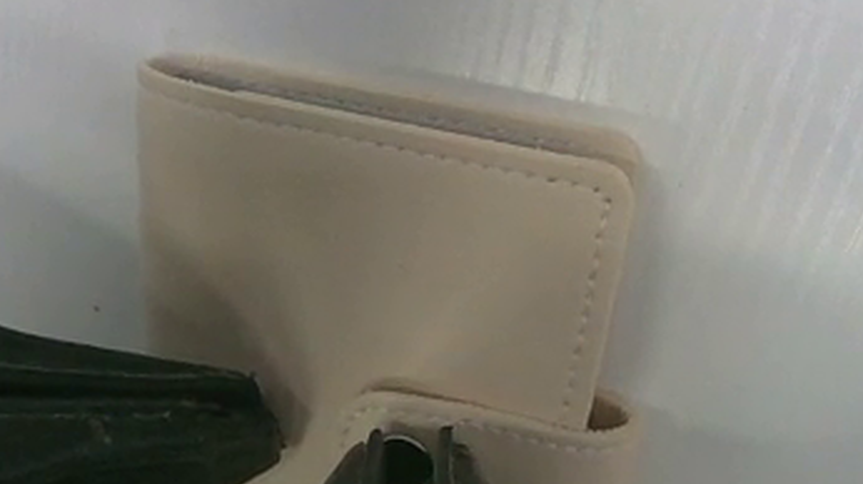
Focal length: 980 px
how far do the fingers have to go forward to get to the tan card holder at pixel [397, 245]
A rough figure will do. Use a full sentence. -> The approach depth from the fingertips to the tan card holder is about 2 cm.
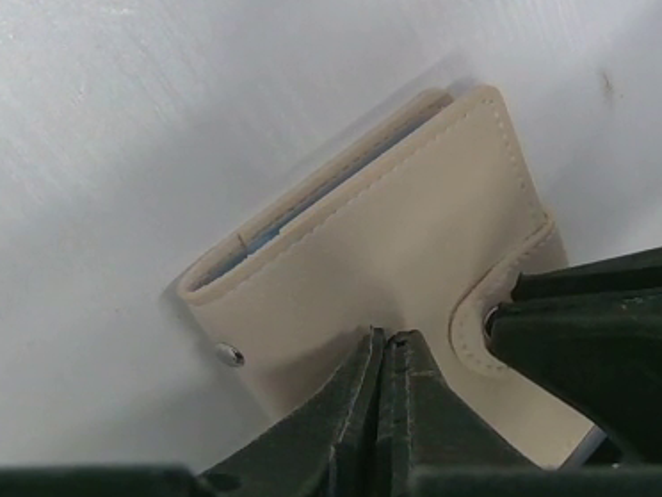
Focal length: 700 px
how far do the fingers have to go forward to get to the card holder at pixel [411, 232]
A rough figure will do. Use a full sentence. -> The approach depth from the fingertips to the card holder is about 2 cm.
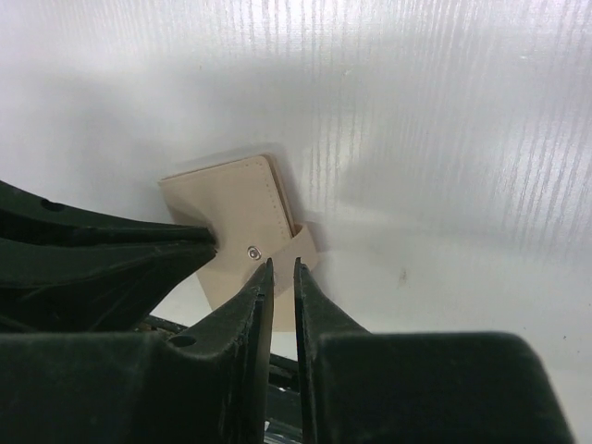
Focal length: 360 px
how far do the fingers have to go forward to get to the tan card holder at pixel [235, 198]
A rough figure will do. Use a full sentence. -> The approach depth from the fingertips to the tan card holder is about 6 cm.
